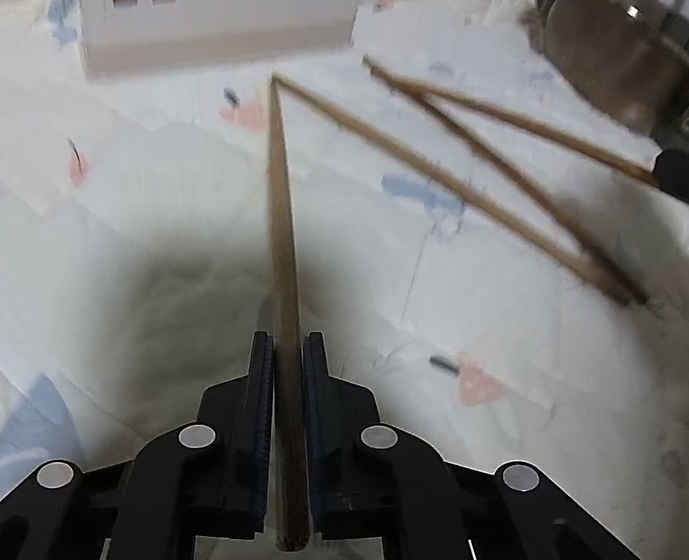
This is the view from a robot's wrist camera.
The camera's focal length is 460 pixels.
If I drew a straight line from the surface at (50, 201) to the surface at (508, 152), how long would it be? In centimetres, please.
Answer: approx. 26.2 centimetres
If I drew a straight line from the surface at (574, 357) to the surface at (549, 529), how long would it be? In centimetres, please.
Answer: approx. 16.0 centimetres
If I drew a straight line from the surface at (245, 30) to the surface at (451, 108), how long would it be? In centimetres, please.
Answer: approx. 14.3 centimetres
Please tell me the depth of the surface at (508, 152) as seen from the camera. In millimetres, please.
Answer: approx. 275 millimetres
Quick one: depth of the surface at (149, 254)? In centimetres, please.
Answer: approx. 17.1 centimetres
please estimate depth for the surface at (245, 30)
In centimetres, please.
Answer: approx. 24.5 centimetres
